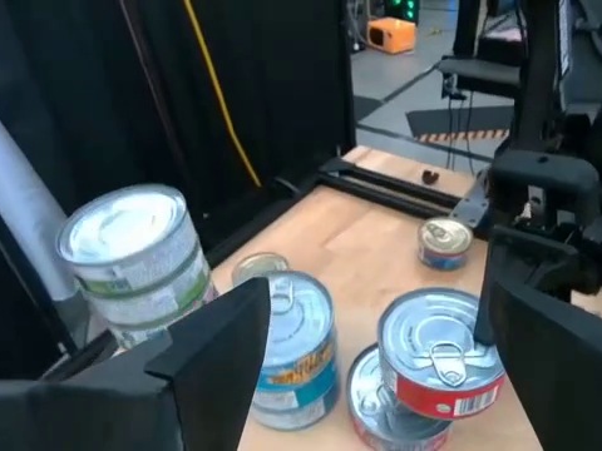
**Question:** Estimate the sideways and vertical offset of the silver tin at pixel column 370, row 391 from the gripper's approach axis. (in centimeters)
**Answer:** right by 1.5; down by 16.2

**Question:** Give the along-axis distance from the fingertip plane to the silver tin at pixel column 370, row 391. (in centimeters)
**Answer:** 14.8

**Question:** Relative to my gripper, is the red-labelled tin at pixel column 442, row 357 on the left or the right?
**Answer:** right

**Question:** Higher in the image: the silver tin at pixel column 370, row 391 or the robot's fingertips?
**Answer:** the robot's fingertips

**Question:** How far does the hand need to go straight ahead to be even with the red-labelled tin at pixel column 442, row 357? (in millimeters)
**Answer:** 116

